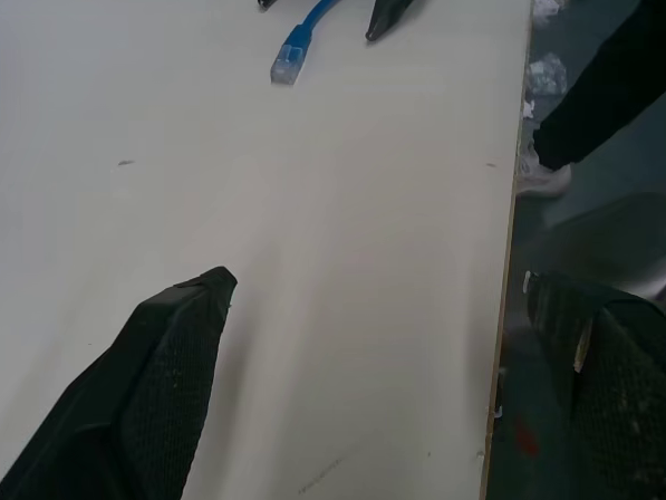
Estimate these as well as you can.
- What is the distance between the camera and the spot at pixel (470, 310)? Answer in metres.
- About 0.147 metres
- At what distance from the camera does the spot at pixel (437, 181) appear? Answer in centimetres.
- About 17.6 centimetres
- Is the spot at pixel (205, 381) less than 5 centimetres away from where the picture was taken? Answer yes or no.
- No
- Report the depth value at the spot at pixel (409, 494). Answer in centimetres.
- About 12.1 centimetres
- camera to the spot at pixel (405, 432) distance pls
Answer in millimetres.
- About 129 millimetres
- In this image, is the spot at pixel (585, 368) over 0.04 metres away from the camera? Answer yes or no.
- Yes
